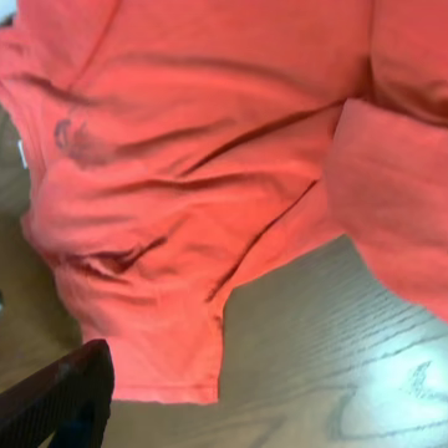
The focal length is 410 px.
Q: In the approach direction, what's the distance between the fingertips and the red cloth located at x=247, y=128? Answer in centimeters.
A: 29.6 cm
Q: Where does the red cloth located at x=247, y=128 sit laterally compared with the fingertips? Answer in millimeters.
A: left 35 mm
